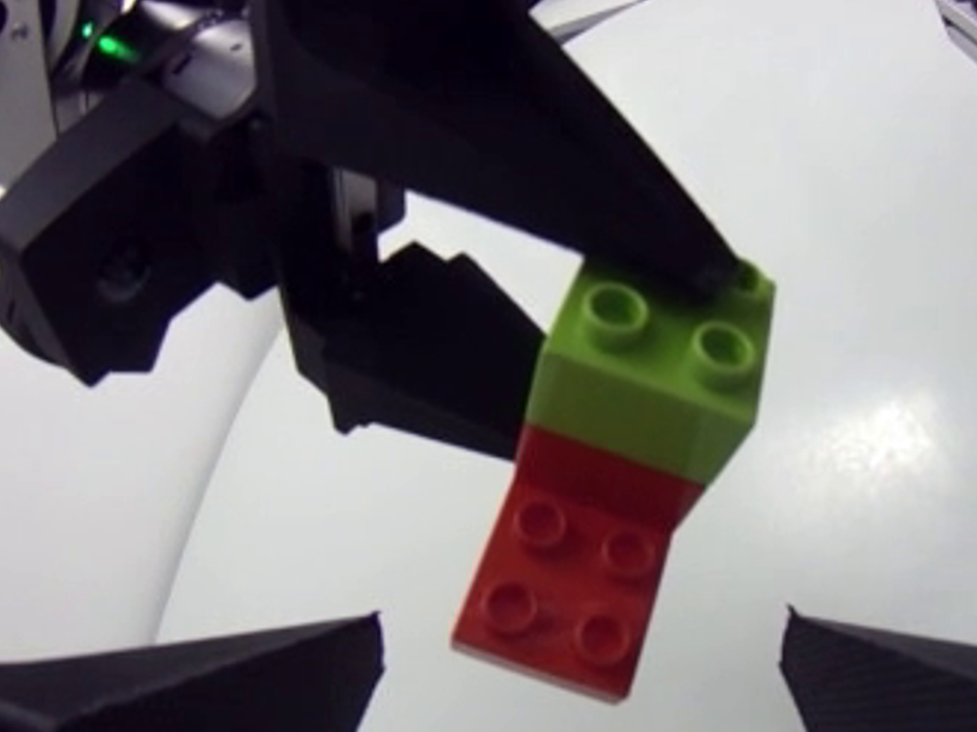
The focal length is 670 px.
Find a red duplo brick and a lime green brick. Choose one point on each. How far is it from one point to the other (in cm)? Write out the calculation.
Red duplo brick: at (559, 606), depth ≈ 10.8 cm
Lime green brick: at (650, 370), depth ≈ 8.9 cm
Difference across the image ≈ 3.8 cm
Depth difference = 10.8 - 8.9 = 1.9 cm
Distance = √(difference across the image² + depth difference²) = √(3.8² + 1.9²) = 4.2 cm
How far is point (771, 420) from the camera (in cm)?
27.9
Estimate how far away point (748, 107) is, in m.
0.432
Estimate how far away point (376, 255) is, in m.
0.153
